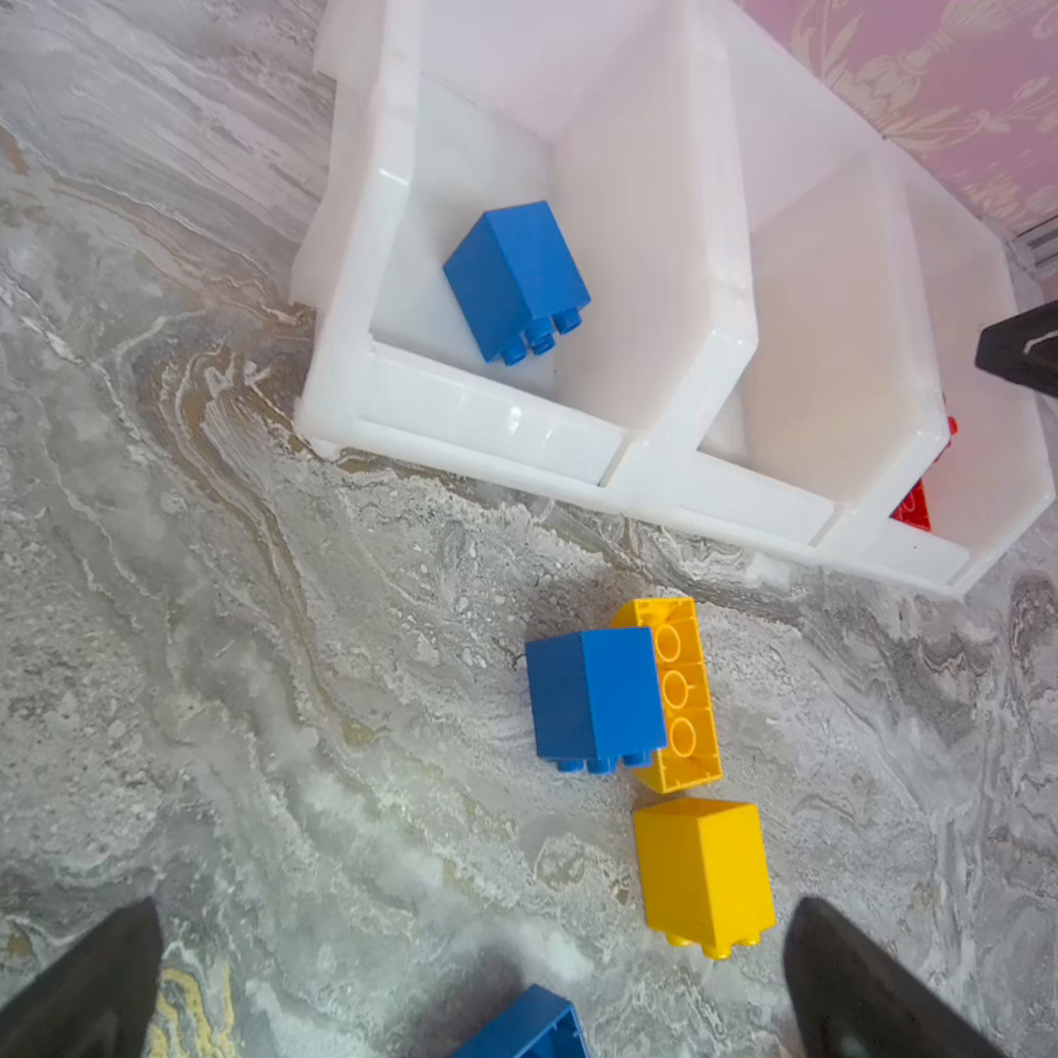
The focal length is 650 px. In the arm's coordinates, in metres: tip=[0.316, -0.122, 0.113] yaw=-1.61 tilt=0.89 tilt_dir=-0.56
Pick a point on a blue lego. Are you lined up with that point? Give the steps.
Blue lego: pixel (515, 277)
Going straight down, the gripper lands at: (281, 851)
Gap right in the picture ≈ 0.056 m
Gap up in the picture ≈ 0.170 m
Picture right, in the arm's axes = (cos(yaw), sin(yaw)) = (cos(-1.61), sin(-1.61)) = (-0.039, -0.999)
Picture up, in the arm's axes = (-sin(yaw), cos(yaw)) = (0.999, -0.039)
Move = gap right × picture right + gap up × picture up = 0.056 × (-0.039, -0.999) + 0.170 × (0.999, -0.039) = (0.168, -0.063) m
New position = tip + move = (0.316, -0.122) + (0.168, -0.063) = (0.484, -0.185) m
Distance to move = √(0.168² + (-0.063)²) = 0.179 m
Lined up (within 0.02 m)? 0.179 ≥ 0.02, so no
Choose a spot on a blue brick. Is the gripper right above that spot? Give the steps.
Blue brick: pixel (598, 713)
Going straight down, the gripper lands at: (281, 851)
Gap right in the picture ≈ 0.089 m
Gap up in the picture ≈ 0.036 m
Picture right, in the arm's axes = (cos(yaw), sin(yaw)) = (cos(-1.61), sin(-1.61)) = (-0.039, -0.999)
Picture up, in the arm's axes = (-sin(yaw), cos(yaw)) = (0.999, -0.039)
Move = gap right × picture right + gap up × picture up = 0.089 × (-0.039, -0.999) + 0.036 × (0.999, -0.039) = (0.032, -0.090) m
New position = tip + move = (0.316, -0.122) + (0.032, -0.090) = (0.348, -0.212) m
Distance to move = √(0.032² + (-0.090)²) = 0.096 m
Lined up (within 0.02 m)? 0.096 ≥ 0.02, so no
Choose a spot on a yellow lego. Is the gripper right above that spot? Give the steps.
Yellow lego: pixel (701, 850)
Going straight down, the gripper lands at: (281, 851)
Gap right in the picture ≈ 0.132 m
Gap up in the picture ≈ -0.006 m
Picture right, in the arm's axes = (cos(yaw), sin(yaw)) = (cos(-1.61), sin(-1.61)) = (-0.039, -0.999)
Picture up, in the arm's axes = (-sin(yaw), cos(yaw)) = (0.999, -0.039)
Move = gap right × picture right + gap up × picture up = 0.132 × (-0.039, -0.999) + (-0.006) × (0.999, -0.039) = (-0.011, -0.132) m
New position = tip + move = (0.316, -0.122) + (-0.011, -0.132) = (0.305, -0.254) m
Distance to move = √((-0.011)² + (-0.132)²) = 0.132 m
Lined up (within 0.02 m)? 0.132 ≥ 0.02, so no
